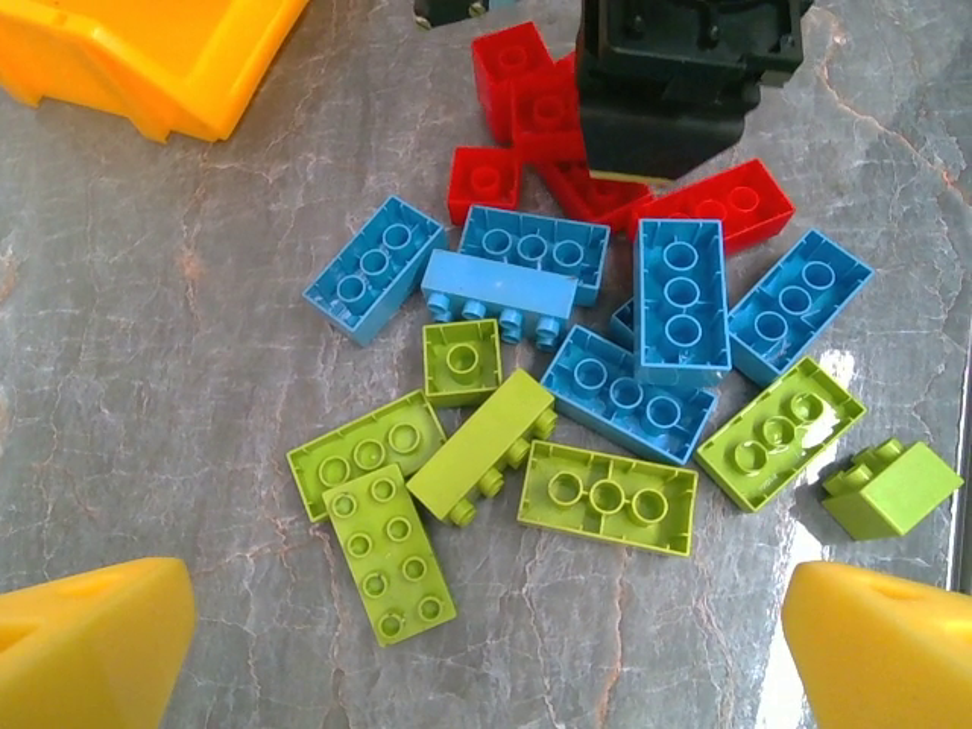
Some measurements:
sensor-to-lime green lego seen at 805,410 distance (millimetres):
243
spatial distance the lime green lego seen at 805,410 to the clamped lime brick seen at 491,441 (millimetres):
130
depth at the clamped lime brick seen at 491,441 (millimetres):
227
